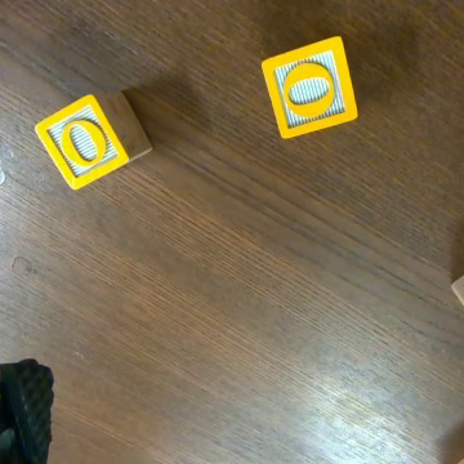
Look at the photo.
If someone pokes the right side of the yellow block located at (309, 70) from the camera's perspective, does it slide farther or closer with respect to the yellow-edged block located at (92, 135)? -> closer
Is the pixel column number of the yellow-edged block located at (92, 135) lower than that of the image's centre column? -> yes
